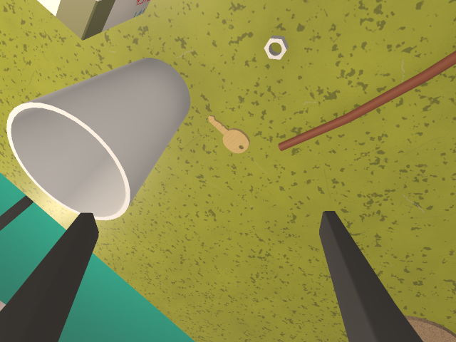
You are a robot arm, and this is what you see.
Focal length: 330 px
**How should I move, left or right, to get my gripper in line with the key near (231,136)?**
right

**How should I move, left or right, to get my gripper in line with the cup near (117,118)?**
left

**How should I move, left or right, to get my gripper in line with the nut near (270,50)?**
right

**How should I move, left or right, to get my gripper in line with the spot at pixel (92,107)?**
left

**How should I move, left or right, to get my gripper in line with the spot at pixel (246,241)?**
right

**How should I move, left or right, to get my gripper in line with the spot at pixel (450,239)?**
right

**how far is the cup near (117,118) in front of gripper along the direction its pointing
Use cm. Number only.**
5.7

**In the approach direction, what's the distance between the fingertips and the key near (231,136) in cm? Number only.**
12.5

